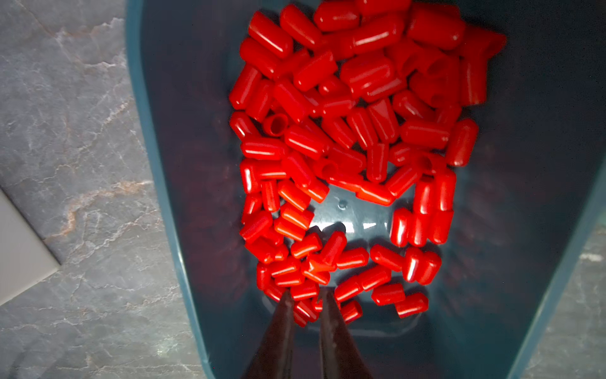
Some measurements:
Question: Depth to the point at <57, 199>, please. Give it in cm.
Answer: About 18.8cm

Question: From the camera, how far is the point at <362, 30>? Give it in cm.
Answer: About 10.7cm

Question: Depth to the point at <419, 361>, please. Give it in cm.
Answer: About 15.5cm

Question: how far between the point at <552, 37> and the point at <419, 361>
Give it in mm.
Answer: About 188mm

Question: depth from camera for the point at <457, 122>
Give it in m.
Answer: About 0.119m

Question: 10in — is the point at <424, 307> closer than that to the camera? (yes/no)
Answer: Yes

